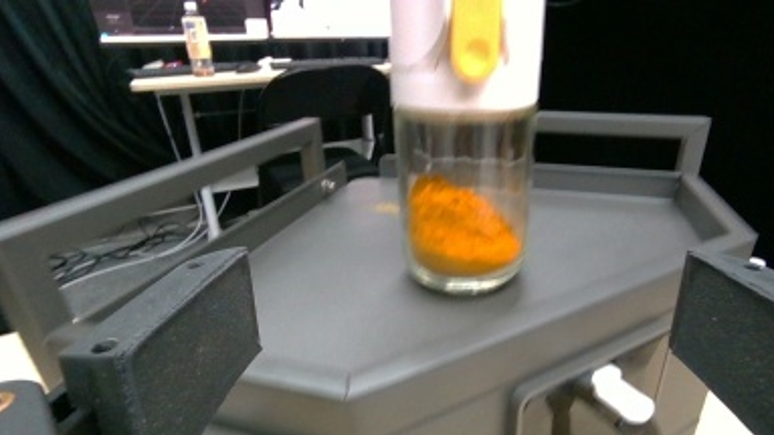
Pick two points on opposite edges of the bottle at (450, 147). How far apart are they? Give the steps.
Real size ~ 5.4 cm
Endpoints: (397, 147), (532, 147)
Size in pixels = 532 - 397 = 135 px
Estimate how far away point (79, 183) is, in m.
1.834
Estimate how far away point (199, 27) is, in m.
1.469
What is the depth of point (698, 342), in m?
0.089
